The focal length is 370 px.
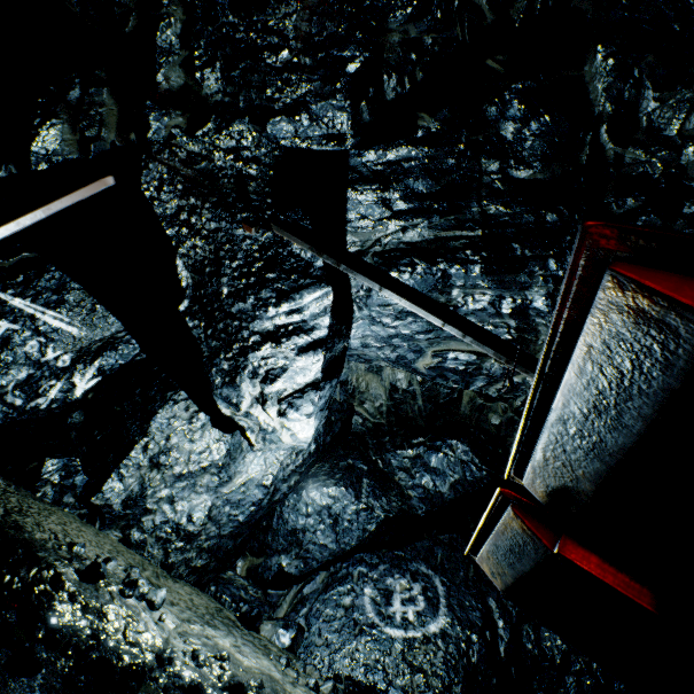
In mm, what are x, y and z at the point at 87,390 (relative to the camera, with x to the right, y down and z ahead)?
(-4968, 834, 7122)

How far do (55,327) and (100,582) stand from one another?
4236 mm

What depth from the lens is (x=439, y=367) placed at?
7.36 metres

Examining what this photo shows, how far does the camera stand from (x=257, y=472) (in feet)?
28.5

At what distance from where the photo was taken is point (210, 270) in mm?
4393

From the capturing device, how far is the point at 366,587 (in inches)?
332

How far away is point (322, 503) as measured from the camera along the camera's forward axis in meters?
9.12

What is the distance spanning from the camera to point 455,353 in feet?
23.2

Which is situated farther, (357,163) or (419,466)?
(419,466)

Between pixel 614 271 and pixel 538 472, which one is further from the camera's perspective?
pixel 538 472

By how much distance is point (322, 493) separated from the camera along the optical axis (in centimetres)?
918

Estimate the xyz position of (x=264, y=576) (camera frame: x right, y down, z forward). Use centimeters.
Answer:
(-197, 550, 884)

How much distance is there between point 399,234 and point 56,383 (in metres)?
6.48

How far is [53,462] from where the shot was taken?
6241 mm

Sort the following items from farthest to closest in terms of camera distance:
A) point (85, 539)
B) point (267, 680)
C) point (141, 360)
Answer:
1. point (141, 360)
2. point (85, 539)
3. point (267, 680)

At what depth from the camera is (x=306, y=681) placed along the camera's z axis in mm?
5765

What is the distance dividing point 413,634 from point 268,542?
378 centimetres

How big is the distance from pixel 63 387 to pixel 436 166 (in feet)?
23.7

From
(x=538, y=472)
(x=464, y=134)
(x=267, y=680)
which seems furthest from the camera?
(x=267, y=680)

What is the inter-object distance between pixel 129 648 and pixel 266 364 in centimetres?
361

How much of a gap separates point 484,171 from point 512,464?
3.87 m

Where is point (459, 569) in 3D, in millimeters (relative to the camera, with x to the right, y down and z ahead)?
(2663, 5250, 8618)

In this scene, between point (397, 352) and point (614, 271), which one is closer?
point (614, 271)
